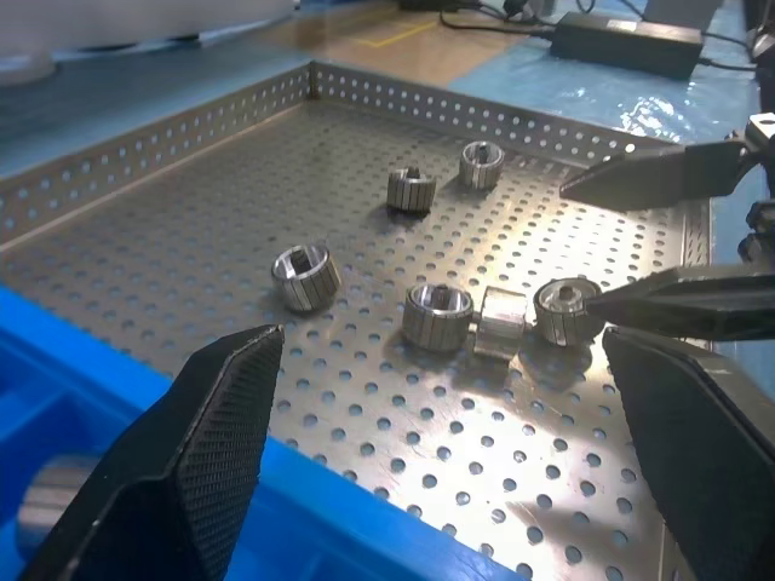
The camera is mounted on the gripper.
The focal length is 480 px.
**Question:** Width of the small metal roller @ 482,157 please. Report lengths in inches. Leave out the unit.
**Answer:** 1.3

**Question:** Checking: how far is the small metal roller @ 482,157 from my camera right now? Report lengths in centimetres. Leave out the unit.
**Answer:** 37.2

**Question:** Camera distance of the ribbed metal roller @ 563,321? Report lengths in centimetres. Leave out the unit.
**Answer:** 23.9

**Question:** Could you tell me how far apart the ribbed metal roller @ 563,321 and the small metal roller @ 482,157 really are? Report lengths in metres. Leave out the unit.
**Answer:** 0.181

